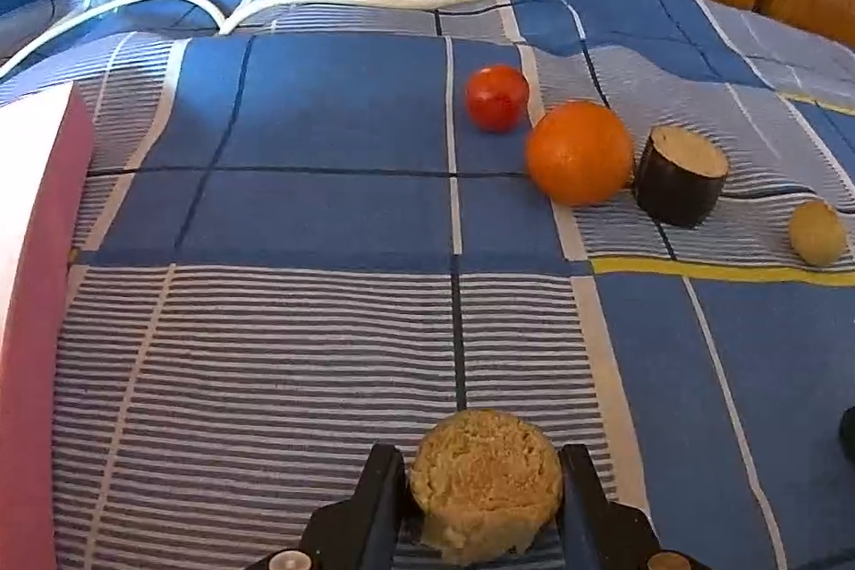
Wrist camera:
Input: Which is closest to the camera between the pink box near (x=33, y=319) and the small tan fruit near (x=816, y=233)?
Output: the pink box
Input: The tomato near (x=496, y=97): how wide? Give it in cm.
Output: 2.6cm
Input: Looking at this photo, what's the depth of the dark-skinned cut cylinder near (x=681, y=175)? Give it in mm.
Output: 182mm
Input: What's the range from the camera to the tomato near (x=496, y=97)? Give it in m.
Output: 0.209m
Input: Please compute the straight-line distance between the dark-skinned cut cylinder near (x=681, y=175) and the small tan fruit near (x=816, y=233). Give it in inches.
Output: 2.5in
